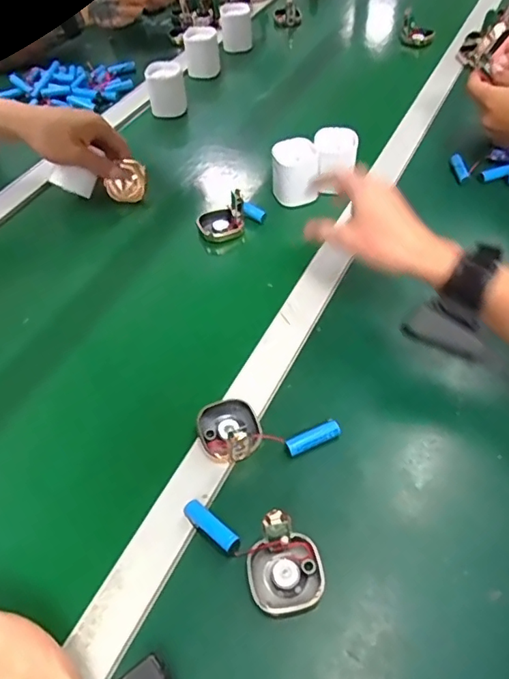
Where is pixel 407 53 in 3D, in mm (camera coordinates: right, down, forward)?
(299, -557, 1025)

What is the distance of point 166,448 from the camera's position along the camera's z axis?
1.686 feet

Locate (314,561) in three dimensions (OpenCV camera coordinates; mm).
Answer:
(45, 166, 393)

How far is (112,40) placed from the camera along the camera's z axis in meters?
1.144

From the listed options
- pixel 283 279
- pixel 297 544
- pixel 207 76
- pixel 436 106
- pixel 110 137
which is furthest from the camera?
pixel 207 76

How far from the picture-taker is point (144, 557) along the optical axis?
1.364 feet

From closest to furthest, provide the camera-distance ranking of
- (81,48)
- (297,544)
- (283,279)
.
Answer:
1. (297,544)
2. (283,279)
3. (81,48)

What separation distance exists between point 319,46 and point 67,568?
1293 mm

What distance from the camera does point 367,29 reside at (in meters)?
1.853

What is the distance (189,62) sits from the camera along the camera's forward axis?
939mm

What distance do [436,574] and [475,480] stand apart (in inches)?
3.39

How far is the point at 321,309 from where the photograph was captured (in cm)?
56.2

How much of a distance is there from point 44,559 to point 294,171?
1.694 feet

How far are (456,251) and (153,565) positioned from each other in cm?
35.5

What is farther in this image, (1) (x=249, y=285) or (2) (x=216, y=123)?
(2) (x=216, y=123)

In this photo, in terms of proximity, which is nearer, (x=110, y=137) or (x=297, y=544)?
(x=297, y=544)

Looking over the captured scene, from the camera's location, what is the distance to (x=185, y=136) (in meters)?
0.872

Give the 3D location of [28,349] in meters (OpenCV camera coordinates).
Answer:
(-0.258, 0.011, 0.601)

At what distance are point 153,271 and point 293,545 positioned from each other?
1.279 feet

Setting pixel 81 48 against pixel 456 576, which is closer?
pixel 456 576

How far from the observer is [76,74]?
92.7 cm

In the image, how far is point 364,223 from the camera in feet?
1.572

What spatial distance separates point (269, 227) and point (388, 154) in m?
0.260
